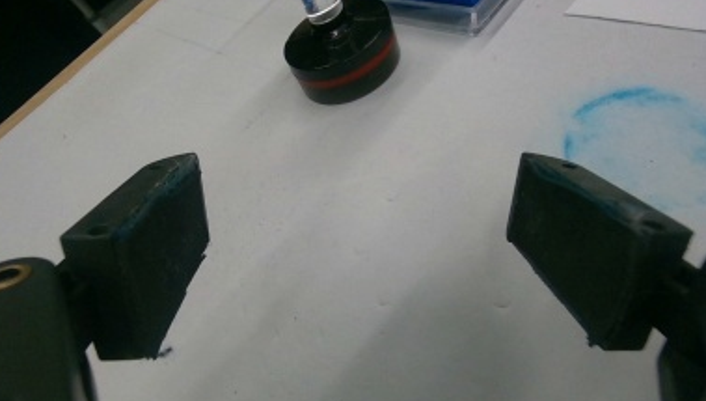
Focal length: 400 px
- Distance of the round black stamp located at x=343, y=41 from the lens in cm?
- around 17.6 cm
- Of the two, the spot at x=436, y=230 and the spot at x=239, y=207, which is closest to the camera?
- the spot at x=436, y=230
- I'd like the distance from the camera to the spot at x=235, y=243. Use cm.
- around 16.5 cm
